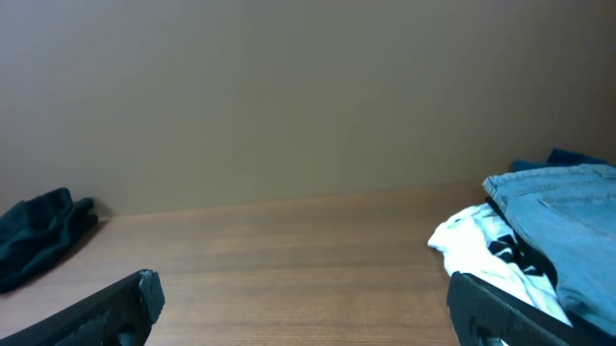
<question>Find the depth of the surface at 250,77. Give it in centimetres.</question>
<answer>Looks like 56.7 centimetres.</answer>
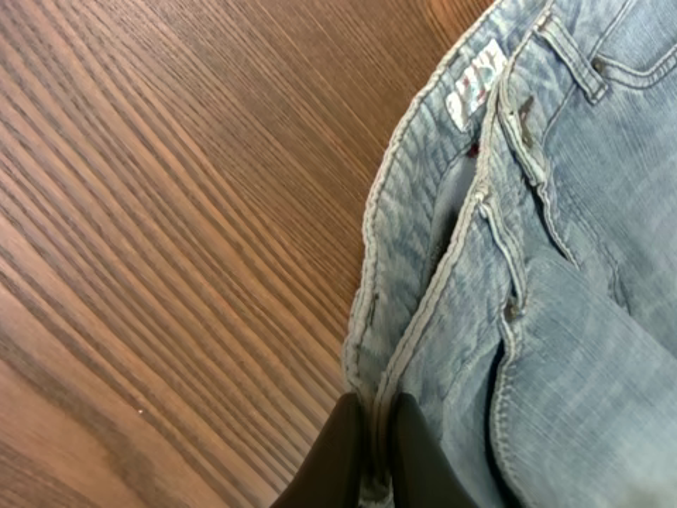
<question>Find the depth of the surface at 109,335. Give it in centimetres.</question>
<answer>Looks like 21.3 centimetres.</answer>
